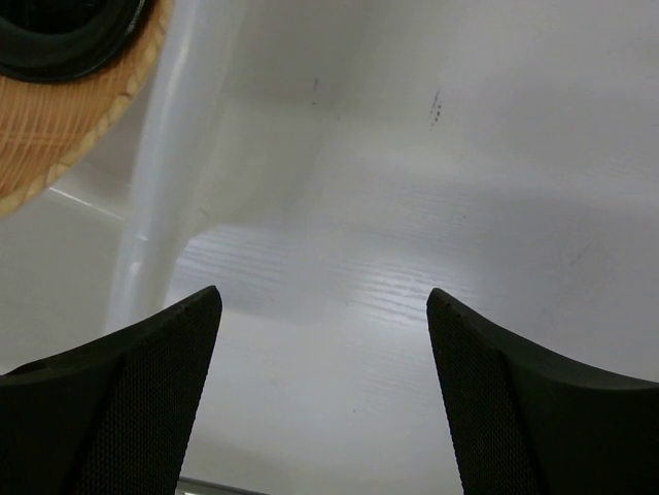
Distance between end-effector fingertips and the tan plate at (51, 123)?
About 0.180 meters straight-line.
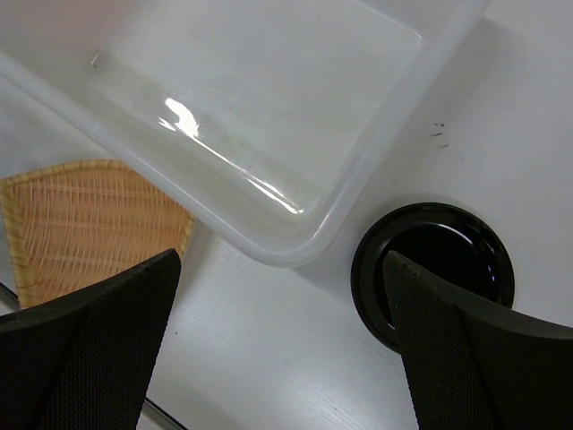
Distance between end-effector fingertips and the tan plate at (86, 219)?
About 0.327 meters straight-line.
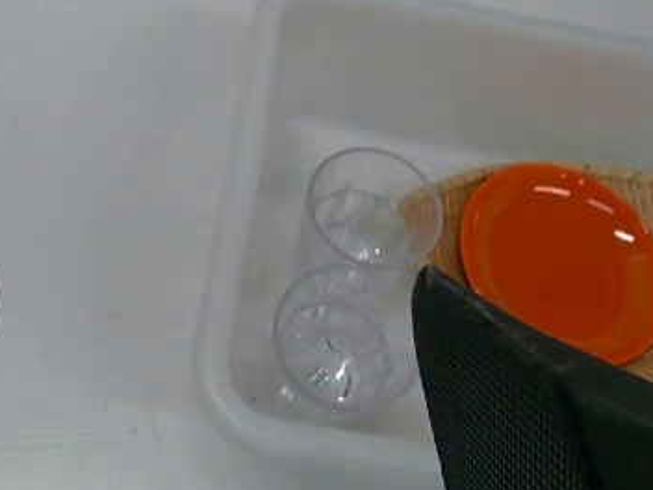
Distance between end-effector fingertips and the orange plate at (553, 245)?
About 0.432 meters straight-line.
